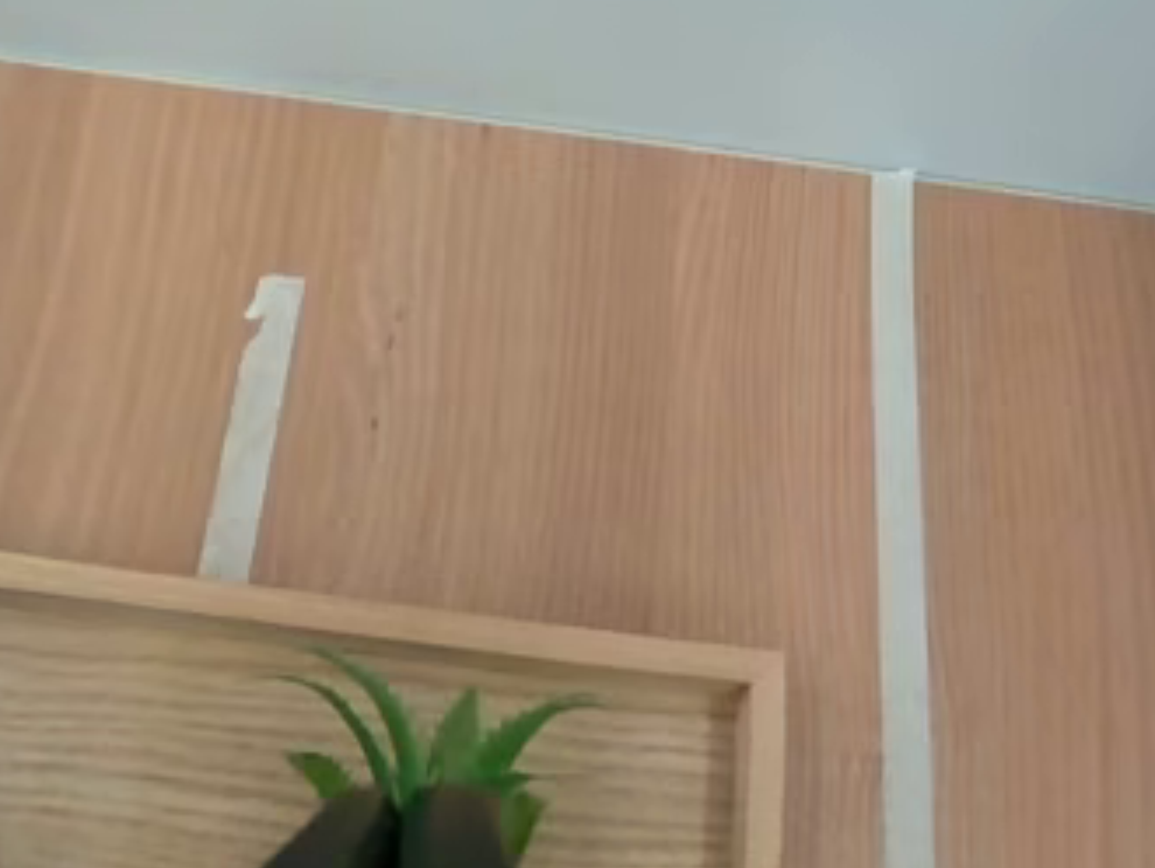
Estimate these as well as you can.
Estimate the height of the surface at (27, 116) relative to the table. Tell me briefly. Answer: Its height is 0.0 cm.
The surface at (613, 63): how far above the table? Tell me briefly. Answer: Its height is 2.8 cm.
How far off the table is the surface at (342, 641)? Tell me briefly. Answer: Its height is 1.8 cm.
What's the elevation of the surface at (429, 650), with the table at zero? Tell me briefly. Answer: Its height is 2.1 cm.
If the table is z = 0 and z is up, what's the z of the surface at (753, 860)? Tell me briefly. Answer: Its height is 2.4 cm.
